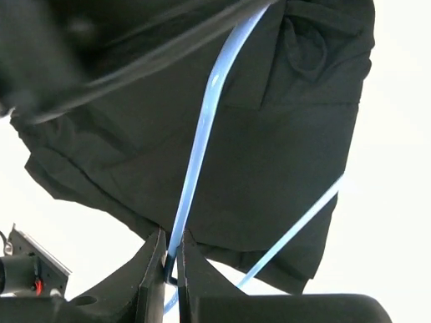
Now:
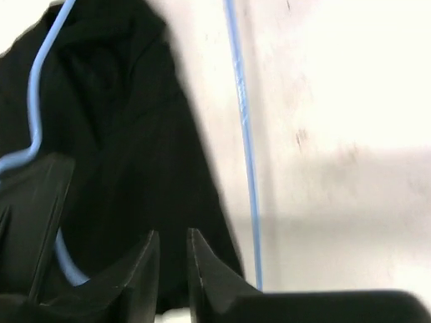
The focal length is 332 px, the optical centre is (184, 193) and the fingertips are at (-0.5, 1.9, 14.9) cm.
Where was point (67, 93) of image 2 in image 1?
[265, 53]
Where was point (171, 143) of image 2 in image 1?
[329, 140]
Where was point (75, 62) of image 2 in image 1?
[291, 33]
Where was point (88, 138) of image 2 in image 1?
[255, 96]
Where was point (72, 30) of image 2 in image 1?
[305, 6]
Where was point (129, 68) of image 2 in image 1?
[333, 63]
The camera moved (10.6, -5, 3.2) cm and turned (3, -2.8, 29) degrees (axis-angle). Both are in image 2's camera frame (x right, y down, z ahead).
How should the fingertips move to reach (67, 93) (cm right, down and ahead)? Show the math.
Match in image 1: (265, 53)
Lens distortion: small
Corrected for the turn = (265, 53) rotated by (-3, 2.8, -29) degrees = (207, 46)
Shift in x = 207 − 67 = 140 px
Pixels from centre = 207 − 184 = 23 px
Depth = (focal length × move right − pixels from centre × move ahead) / shift = (332 × 10.6 − 23 × 3.2) / 140 = (3519.2 − 73.6) / 140 = 3445.6 / 140 = 24.6 cm
Right of the camera ≈ -8.8 cm
Down from the camera ≈ -7.5 cm
Offset = (right, down, depth) − fingertips = (-8.8, -7.5, 24.6) − (-0.5, 1.9, 14.9) = (-8.3, -9.4, 9.7) cm
Would the fingertips close on that exact spot? no
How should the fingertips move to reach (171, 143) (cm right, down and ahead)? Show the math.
Match in image 1: (329, 140)
Lens distortion: small
Corrected for the turn = (329, 140) rotated by (-3, 2.8, -29) degrees = (306, 88)
Shift in x = 306 − 171 = 135 px
Pixels from centre = 306 − 184 = 122 px
Depth = (focal length × move right − pixels from centre × move ahead) / shift = (332 × 10.6 − 122 × 3.2) / 135 = (3519.2 − 390.4) / 135 = 3128.8 / 135 = 23.2 cm
Right of the camera = (x − centre x) × depth / focal length = (171 − 184) × 23.2 / 332 = -0.9 cm
Down from the camera = (y − centre y) × depth / focal length = (143 − 193) × 23.2 / 332 = -3.5 cm
Offset = (right, down, depth) − fingertips = (-0.9, -3.5, 23.2) − (-0.5, 1.9, 14.9) = (-0.4, -5.4, 8.3) cm
Would the fingertips close on that exact spot? no
